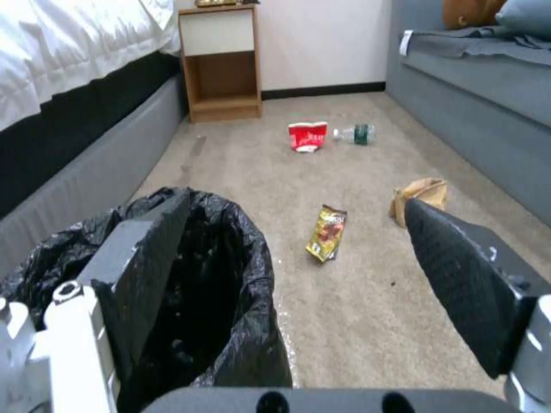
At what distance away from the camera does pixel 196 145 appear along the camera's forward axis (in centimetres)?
130.1

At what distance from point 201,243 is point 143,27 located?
0.969 metres

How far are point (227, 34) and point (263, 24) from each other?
1.260ft

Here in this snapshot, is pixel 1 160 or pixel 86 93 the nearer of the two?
pixel 1 160

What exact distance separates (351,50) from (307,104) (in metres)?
0.391

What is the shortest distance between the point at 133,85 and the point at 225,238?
0.931m

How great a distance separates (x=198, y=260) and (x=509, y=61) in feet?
3.154

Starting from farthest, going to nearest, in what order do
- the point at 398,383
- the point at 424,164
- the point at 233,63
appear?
1. the point at 233,63
2. the point at 424,164
3. the point at 398,383

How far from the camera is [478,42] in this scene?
3.117 ft

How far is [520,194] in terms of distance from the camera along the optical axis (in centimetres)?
82.2

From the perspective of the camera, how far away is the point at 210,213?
0.366 metres

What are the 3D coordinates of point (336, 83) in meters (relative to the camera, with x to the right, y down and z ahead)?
(0.397, -0.601, 1.829)

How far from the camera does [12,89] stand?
491 millimetres

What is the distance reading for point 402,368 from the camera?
48.9 centimetres

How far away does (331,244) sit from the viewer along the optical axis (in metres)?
0.737

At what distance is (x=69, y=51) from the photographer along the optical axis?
0.646 meters

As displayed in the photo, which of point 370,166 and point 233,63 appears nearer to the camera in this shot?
point 370,166

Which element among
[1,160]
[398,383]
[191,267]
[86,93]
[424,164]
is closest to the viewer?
[191,267]

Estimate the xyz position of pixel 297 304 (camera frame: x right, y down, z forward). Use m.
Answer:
(0.046, 0.160, 0.605)

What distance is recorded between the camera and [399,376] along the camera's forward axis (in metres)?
0.479

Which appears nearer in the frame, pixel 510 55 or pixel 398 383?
pixel 398 383

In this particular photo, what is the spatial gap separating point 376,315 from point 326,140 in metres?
0.802

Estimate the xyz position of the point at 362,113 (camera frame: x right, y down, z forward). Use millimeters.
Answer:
(477, -384, 1541)
